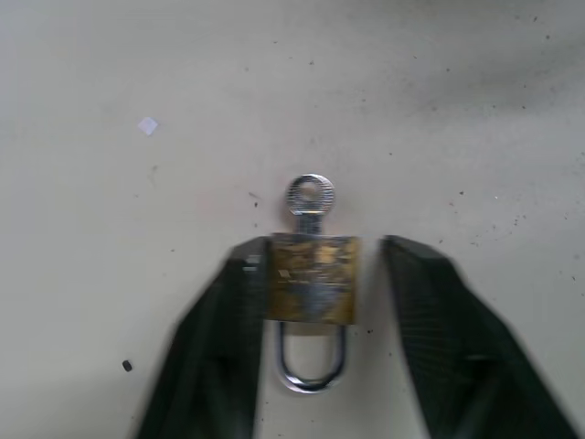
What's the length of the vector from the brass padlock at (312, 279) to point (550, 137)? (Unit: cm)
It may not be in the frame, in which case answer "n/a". Around 8.0 cm
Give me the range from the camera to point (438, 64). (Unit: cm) Around 10.8 cm
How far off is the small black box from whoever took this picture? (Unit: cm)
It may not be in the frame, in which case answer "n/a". n/a
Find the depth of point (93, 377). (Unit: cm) Around 10.6 cm
